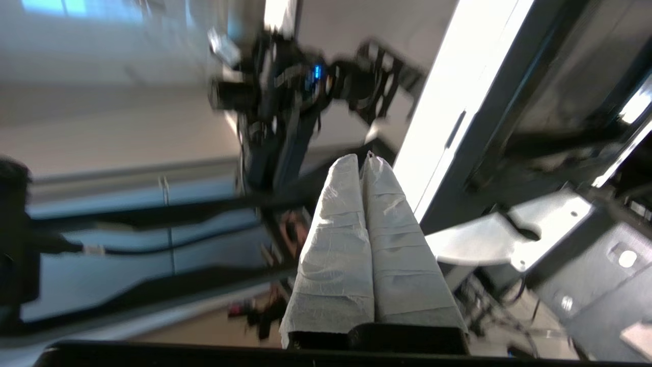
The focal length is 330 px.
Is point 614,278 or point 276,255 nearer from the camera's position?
point 276,255

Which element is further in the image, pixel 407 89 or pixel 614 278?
pixel 407 89

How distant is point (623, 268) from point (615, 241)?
0.030m

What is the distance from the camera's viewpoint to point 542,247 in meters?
0.409

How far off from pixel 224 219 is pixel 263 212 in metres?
0.038

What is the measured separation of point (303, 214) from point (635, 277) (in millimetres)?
356

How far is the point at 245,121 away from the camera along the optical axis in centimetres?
51.8

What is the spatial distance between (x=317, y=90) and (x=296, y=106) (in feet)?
0.144

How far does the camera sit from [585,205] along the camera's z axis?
0.366 m

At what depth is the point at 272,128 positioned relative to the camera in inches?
21.29

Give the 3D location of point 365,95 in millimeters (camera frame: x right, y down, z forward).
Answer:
(74, -166, 622)

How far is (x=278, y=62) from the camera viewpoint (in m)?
0.458

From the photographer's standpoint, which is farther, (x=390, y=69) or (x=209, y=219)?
(x=390, y=69)

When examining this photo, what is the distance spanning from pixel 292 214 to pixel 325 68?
0.308 meters

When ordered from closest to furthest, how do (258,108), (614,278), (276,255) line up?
1. (276,255)
2. (614,278)
3. (258,108)

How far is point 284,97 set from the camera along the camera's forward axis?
50.7 cm

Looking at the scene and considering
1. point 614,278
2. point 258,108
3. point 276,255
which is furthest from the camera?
point 258,108

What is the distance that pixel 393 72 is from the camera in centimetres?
60.6

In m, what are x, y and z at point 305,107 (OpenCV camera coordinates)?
(-0.034, -0.126, 0.546)

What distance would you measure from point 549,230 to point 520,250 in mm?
50

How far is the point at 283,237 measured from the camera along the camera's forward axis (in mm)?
285

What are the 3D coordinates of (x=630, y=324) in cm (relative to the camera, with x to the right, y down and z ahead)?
(33.1, 15.3, 35.5)

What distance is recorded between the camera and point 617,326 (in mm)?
365
